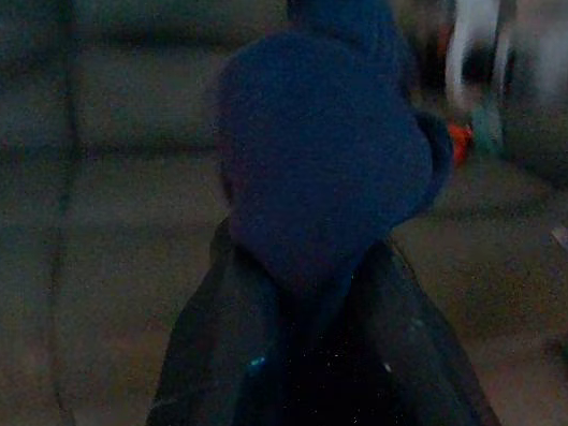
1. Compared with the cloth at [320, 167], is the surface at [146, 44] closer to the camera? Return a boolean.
false
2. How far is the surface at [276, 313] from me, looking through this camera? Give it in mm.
59mm
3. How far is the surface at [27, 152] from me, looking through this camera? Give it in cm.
82cm
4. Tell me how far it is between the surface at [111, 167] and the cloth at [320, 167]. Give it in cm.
83cm
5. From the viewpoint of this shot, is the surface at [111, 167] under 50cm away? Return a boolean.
false
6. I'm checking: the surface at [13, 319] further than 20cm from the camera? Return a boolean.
true
